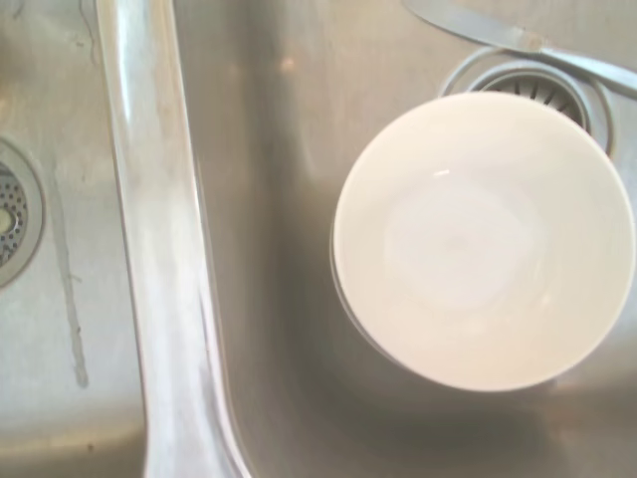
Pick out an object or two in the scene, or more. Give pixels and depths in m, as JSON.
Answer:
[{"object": "white bowl", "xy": [485, 240], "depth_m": 0.340}]

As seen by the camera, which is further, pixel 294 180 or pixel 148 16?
pixel 294 180

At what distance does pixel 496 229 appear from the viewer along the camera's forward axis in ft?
1.11

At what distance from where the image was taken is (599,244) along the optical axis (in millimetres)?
314

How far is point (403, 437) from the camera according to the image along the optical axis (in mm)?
373

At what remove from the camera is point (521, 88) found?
407 mm

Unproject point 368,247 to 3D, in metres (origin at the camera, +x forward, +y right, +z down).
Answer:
(0.326, 0.023, 0.003)

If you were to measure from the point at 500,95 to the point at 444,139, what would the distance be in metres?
0.04

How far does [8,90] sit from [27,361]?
0.19 meters

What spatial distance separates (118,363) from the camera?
0.41 metres

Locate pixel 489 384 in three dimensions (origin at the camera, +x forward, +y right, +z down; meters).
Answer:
(0.305, 0.083, 0.073)

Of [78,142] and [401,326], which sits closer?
[401,326]

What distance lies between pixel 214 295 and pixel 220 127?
0.329 feet

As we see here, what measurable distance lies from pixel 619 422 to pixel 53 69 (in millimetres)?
444

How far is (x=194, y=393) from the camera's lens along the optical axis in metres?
0.21

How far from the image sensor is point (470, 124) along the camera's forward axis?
1.046 ft

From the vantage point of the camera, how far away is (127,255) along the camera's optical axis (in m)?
0.22

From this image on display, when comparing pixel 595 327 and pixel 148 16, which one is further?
pixel 595 327
